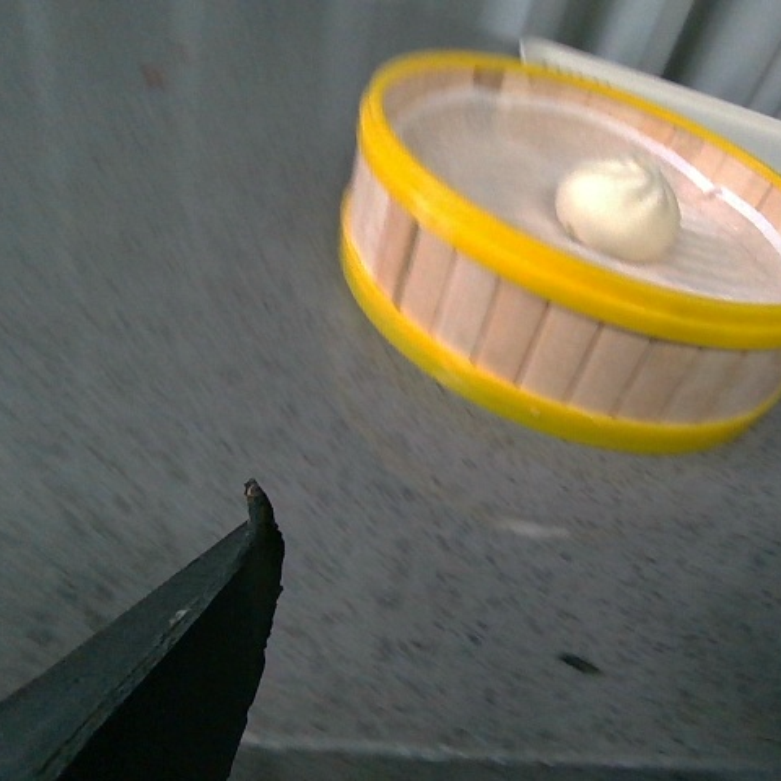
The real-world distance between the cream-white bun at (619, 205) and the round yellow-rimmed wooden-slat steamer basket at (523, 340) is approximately 9.7 cm.
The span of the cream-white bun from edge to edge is 5.7 cm.
